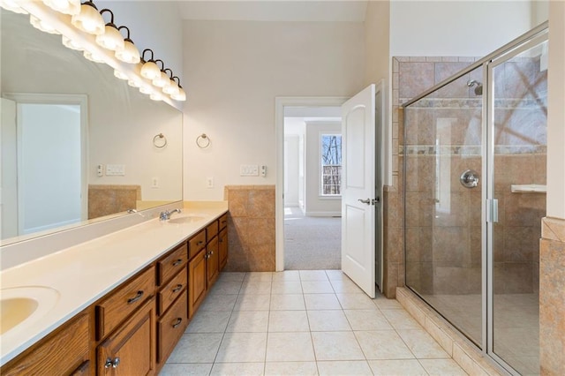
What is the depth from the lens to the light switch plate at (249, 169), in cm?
301.8
